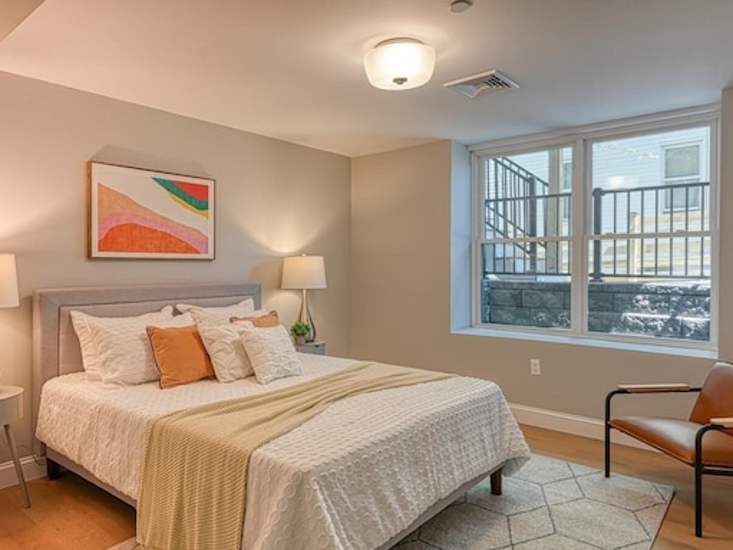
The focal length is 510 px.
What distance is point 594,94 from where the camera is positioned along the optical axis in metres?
3.41

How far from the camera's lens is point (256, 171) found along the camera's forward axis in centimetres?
432

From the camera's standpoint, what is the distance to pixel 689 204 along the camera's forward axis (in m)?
3.89

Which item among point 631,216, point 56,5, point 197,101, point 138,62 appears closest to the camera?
point 56,5

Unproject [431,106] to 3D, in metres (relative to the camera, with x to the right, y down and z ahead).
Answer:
(0.46, -1.19, 3.65)

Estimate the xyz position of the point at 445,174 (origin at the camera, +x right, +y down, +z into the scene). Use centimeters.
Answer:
(71, -91, 466)

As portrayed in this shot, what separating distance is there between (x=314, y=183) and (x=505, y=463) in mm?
3045

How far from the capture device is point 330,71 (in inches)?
115

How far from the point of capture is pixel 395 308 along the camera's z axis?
16.4 ft

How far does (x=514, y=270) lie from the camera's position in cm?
473

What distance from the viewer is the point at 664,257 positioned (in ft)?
13.1

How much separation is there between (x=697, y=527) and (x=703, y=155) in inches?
103

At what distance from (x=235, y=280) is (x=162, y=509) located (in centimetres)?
235

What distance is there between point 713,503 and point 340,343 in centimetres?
325

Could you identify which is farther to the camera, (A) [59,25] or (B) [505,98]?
(B) [505,98]

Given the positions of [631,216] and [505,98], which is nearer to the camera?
[505,98]

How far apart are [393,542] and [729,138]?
3189mm

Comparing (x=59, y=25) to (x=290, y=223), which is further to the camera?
(x=290, y=223)

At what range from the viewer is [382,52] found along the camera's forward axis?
250 centimetres

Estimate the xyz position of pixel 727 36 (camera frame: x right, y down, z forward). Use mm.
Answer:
(1774, -1169, 2574)

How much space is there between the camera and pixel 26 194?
118 inches

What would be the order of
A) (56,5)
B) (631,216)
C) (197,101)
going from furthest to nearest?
(631,216) → (197,101) → (56,5)

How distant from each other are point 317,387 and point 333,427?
0.63m
